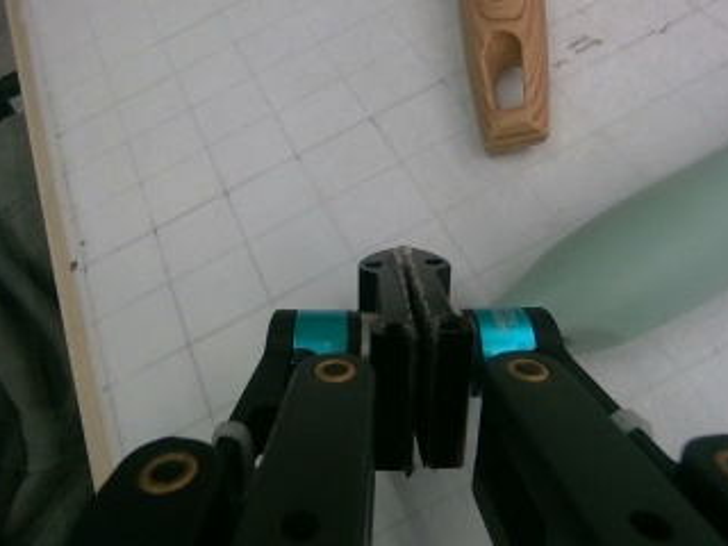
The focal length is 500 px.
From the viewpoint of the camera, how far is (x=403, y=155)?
0.447 feet

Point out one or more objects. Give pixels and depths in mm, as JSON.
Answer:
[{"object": "mint handle", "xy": [685, 249], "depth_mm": 99}]

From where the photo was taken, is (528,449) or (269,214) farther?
(269,214)

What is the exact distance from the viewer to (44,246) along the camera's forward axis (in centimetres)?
25.8

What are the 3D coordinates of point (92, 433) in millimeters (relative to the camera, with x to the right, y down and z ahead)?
(-68, 40, 121)

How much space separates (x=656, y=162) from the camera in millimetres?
122

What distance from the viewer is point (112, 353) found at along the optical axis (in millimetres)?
128

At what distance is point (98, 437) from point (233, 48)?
0.130 m

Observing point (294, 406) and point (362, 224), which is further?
point (362, 224)

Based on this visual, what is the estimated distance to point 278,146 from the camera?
146mm

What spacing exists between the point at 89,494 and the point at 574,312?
8.63 inches

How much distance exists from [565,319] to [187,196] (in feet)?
0.356

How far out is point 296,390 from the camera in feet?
0.212

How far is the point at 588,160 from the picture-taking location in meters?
0.125

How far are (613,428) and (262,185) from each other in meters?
0.111

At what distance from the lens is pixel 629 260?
91 millimetres

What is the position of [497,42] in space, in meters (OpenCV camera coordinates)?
(0.034, -0.060, 0.128)

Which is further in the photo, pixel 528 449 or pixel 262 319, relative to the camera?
pixel 262 319
